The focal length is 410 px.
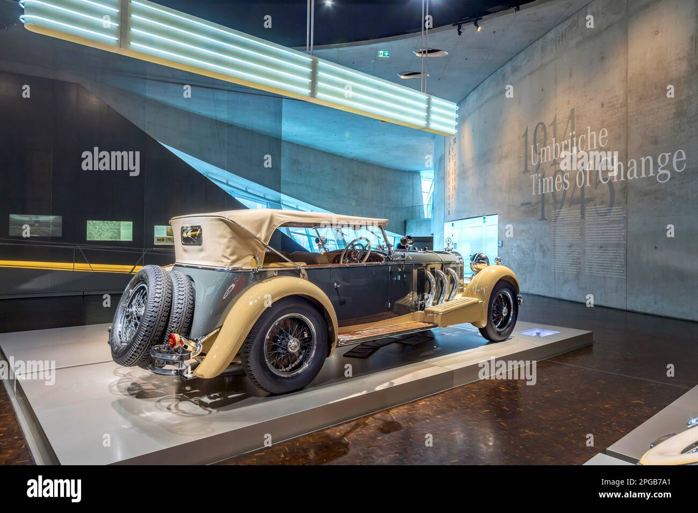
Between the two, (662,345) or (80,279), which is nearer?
(662,345)

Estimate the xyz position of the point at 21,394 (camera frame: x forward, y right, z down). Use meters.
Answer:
(3.20, -2.54, 1.07)

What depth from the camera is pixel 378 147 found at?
68.8 feet

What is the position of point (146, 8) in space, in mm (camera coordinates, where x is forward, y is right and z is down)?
(3760, -1846, -2268)

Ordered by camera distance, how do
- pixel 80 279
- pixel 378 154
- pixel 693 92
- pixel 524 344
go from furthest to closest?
pixel 378 154
pixel 80 279
pixel 693 92
pixel 524 344

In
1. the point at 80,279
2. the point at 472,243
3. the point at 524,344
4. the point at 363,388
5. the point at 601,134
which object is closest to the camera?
the point at 363,388

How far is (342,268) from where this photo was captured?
390cm

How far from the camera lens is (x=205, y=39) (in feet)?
13.2

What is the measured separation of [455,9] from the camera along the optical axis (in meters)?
8.98

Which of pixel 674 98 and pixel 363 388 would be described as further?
pixel 674 98

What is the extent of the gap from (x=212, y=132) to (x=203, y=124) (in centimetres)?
32

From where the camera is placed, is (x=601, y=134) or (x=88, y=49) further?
(x=88, y=49)

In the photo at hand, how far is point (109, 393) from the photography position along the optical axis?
3.12 m

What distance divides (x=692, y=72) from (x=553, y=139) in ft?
10.2

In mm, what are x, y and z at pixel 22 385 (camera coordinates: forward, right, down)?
(3186, -2524, 999)

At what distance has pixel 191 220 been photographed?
3531 mm

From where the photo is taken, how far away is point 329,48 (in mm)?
10867

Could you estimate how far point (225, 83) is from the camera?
39.0 feet

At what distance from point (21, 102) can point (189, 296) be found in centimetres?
991

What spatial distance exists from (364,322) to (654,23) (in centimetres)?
802

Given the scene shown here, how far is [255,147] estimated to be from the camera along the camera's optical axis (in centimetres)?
1228

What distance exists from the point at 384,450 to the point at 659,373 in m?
3.37

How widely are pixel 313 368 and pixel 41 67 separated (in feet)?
36.6
